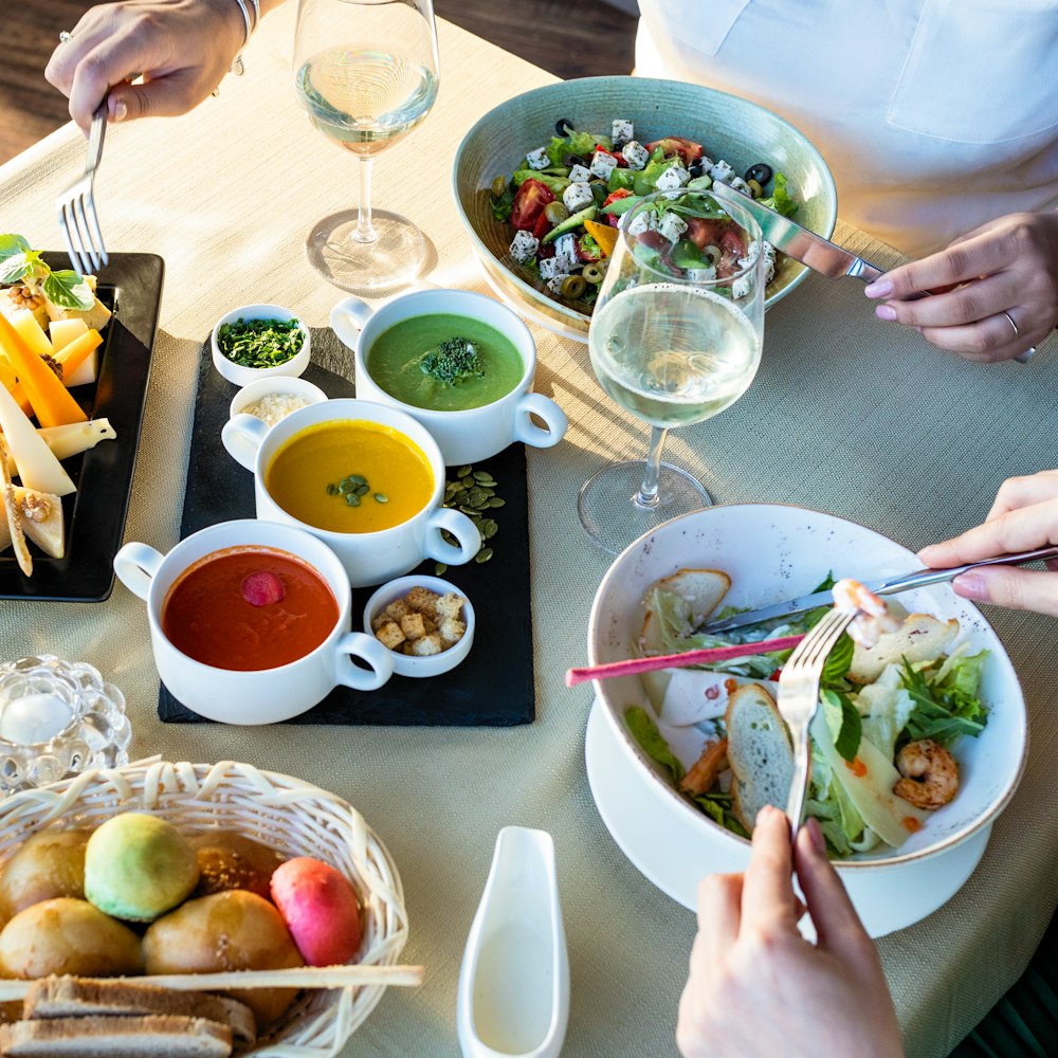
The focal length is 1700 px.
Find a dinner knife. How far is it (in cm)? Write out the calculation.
Position in the image: (812, 244)
Edges: (710, 190), (1027, 362)
Span in the image = √((1027 - 710)² + (362 - 190)²) = 361 px
True span ≈ 20.7 cm
Distance from the camera = focal length · true span / span in the image = 1700 · 20.7 / 361 = 97.5 cm
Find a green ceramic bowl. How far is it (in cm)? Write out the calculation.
Position in the image: (652, 122)
Edges: (455, 188), (810, 144)
Span in the image = √((810 - 455)² + (188 - 144)²) = 358 px
True span ≈ 23.0 cm
Distance from the camera = focal length · true span / span in the image = 1700 · 23.0 / 358 = 109.2 cm
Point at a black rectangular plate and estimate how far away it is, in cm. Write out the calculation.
Position in the image: (481, 582)
Edges: (196, 398), (532, 709)
Span in the image = √((532 - 196)² + (709 - 398)²) = 458 px
True span ≈ 24.4 cm
Distance from the camera = focal length · true span / span in the image = 1700 · 24.4 / 458 = 90.6 cm
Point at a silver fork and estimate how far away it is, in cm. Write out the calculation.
Position in the image: (806, 700)
Edges: (791, 838), (827, 612)
Span in the image = √((827 - 791)² + (838 - 612)²) = 229 px
True span ≈ 10.2 cm
Distance from the camera = focal length · true span / span in the image = 1700 · 10.2 / 229 = 75.7 cm
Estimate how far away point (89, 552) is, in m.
0.890
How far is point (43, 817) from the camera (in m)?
0.755
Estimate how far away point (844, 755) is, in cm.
80.0
